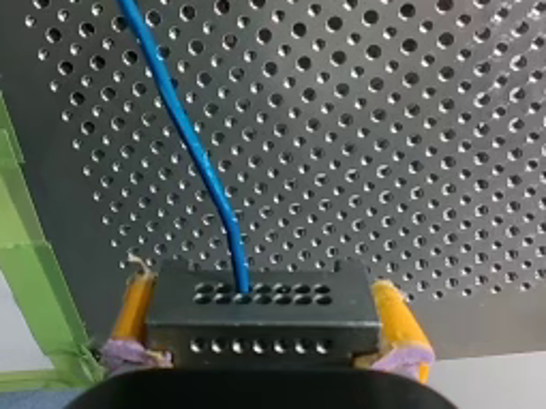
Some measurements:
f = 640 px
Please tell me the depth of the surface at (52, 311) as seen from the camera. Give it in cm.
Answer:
about 49.3 centimetres
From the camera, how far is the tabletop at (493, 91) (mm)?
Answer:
about 385 millimetres
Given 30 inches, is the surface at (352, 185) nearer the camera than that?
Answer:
yes
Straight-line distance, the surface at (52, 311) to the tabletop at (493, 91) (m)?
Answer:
about 0.352 metres
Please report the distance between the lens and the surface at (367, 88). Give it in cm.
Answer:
about 38.5 centimetres
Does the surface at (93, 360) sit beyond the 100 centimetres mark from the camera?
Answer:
no
